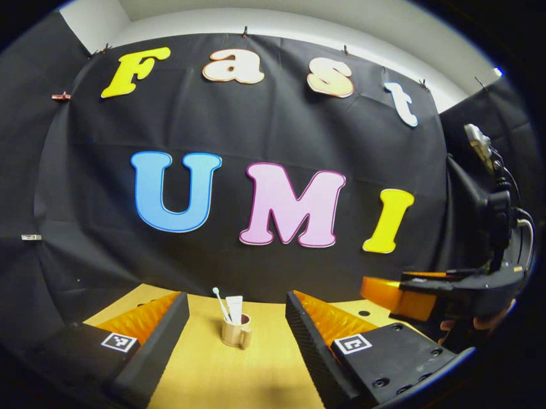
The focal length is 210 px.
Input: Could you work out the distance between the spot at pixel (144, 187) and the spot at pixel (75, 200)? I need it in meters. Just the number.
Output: 0.333
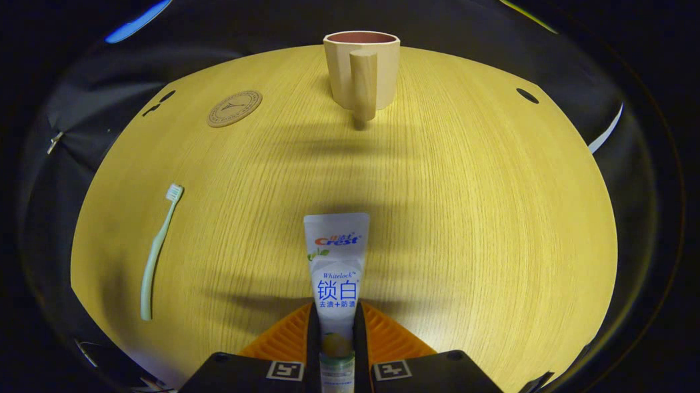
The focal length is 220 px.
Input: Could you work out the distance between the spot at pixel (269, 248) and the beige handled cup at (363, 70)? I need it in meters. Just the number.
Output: 0.182
